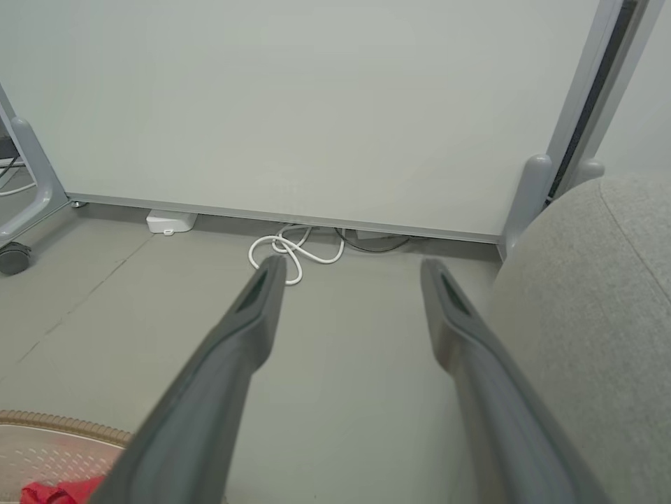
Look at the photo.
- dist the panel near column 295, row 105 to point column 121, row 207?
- 57.8 centimetres.
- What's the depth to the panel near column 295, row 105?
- 54.9 centimetres.
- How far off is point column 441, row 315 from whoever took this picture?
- 8.1 centimetres.
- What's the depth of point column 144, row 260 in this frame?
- 70.8 centimetres.
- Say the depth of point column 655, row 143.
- 46.6 centimetres.
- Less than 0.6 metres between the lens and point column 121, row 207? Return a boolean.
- False
